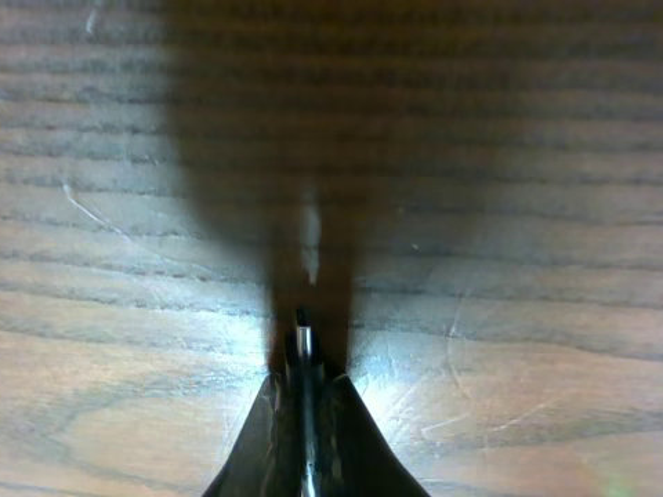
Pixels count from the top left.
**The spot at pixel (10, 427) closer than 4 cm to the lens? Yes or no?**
no

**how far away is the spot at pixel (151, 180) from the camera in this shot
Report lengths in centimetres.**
about 6.4 cm

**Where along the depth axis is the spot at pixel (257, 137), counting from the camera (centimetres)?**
about 6.0 cm

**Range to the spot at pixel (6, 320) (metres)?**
about 0.084 m

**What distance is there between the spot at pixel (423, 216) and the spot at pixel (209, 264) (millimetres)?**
about 36 mm

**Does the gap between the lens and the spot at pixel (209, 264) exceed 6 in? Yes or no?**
no

